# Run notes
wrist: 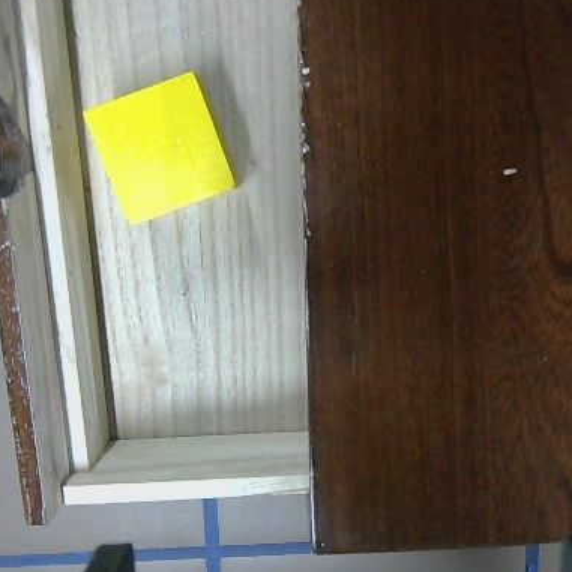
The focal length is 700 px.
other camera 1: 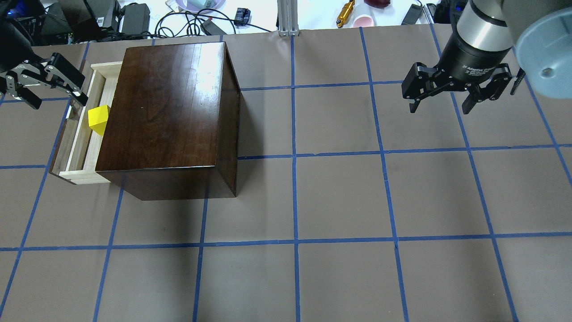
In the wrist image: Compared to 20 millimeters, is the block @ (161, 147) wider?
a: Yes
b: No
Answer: a: Yes
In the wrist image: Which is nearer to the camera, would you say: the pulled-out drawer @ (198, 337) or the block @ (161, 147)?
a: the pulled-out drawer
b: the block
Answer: b: the block
